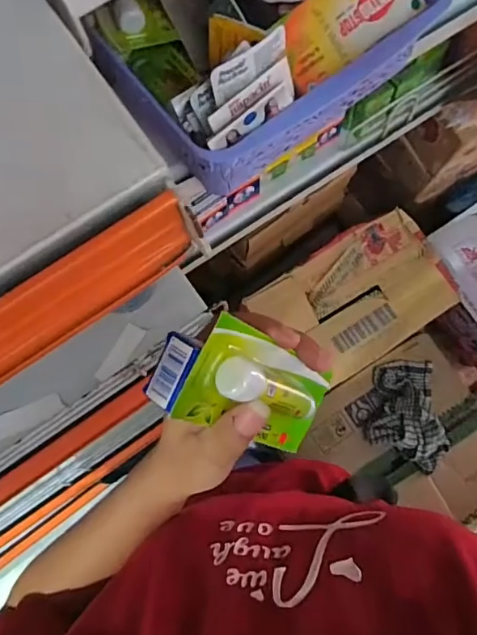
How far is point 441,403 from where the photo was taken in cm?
109.4

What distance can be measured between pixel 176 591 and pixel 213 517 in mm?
56

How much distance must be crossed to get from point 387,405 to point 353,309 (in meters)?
0.243

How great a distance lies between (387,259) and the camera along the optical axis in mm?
881

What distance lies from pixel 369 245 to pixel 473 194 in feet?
1.097

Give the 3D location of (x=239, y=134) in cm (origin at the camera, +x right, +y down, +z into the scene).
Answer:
(0.1, -11.5, 30.9)

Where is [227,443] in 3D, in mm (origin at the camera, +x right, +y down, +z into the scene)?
(-5, 56, 220)

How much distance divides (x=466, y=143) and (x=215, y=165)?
628mm

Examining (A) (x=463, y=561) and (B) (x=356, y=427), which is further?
(B) (x=356, y=427)

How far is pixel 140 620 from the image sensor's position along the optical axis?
242 millimetres

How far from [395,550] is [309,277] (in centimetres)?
63.6

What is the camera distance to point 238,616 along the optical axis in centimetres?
24.0

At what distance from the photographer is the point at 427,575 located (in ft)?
0.811

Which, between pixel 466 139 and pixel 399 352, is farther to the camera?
pixel 399 352

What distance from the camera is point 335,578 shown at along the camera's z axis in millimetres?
255

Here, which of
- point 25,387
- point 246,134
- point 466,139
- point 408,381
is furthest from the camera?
point 408,381

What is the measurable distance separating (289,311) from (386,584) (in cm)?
62.1

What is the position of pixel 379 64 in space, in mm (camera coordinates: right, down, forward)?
(103, -185, 359)

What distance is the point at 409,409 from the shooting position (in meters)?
0.967

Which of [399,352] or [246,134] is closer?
[246,134]

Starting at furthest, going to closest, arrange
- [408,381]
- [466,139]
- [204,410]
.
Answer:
[408,381] > [466,139] > [204,410]

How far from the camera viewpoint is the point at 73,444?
784 millimetres

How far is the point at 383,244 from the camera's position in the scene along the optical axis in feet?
2.909
